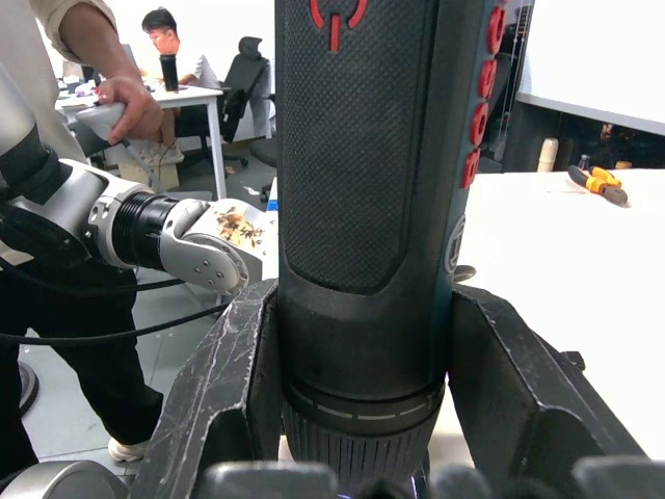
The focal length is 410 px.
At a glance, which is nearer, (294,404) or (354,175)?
(354,175)

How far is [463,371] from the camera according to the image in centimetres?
8.1

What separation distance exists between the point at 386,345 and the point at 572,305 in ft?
1.153

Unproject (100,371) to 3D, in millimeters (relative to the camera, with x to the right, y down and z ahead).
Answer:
(-465, 247, 796)

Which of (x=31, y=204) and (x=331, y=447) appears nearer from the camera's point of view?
(x=331, y=447)

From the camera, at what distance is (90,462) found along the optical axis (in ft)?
1.114

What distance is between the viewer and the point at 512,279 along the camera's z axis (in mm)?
402

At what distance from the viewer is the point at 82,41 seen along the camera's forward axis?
0.577 meters

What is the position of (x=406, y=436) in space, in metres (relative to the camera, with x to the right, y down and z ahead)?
(0.014, 0.039, 0.084)

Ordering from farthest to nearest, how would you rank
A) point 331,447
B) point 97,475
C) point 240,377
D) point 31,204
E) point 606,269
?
point 606,269, point 97,475, point 31,204, point 331,447, point 240,377

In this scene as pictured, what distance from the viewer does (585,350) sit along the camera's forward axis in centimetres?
30.9

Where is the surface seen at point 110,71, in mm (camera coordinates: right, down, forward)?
(-335, -257, 600)

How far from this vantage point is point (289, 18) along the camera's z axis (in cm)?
6.3

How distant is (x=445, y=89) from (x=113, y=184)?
286 millimetres

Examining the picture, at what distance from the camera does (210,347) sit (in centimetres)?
6.7

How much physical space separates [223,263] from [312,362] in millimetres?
192

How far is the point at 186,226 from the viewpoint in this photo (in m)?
0.272

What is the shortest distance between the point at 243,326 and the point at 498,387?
44 mm

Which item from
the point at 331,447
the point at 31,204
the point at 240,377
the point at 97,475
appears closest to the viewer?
the point at 240,377

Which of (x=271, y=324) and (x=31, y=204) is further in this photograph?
(x=31, y=204)

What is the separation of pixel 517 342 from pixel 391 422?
0.101 ft

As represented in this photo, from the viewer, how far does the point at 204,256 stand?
261 millimetres

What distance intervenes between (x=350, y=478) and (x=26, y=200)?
263 mm
